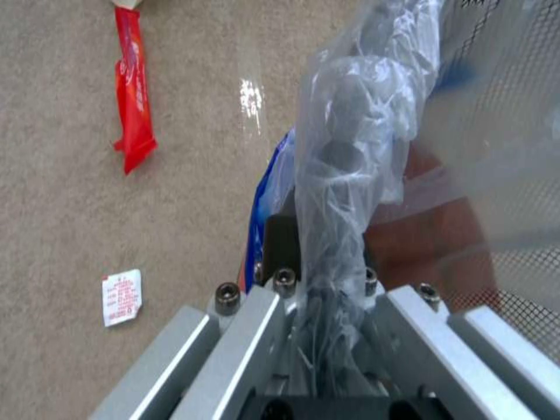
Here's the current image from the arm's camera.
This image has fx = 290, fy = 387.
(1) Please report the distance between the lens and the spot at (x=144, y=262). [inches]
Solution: 15.3 in.
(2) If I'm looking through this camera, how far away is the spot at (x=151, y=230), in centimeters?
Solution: 40.3 cm.
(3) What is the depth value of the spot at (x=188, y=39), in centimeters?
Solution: 50.6 cm.
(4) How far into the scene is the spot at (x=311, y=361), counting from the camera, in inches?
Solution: 3.5 in.
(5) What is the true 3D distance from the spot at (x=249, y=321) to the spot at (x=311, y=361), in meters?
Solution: 0.026 m.
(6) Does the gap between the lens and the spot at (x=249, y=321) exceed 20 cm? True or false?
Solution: False.
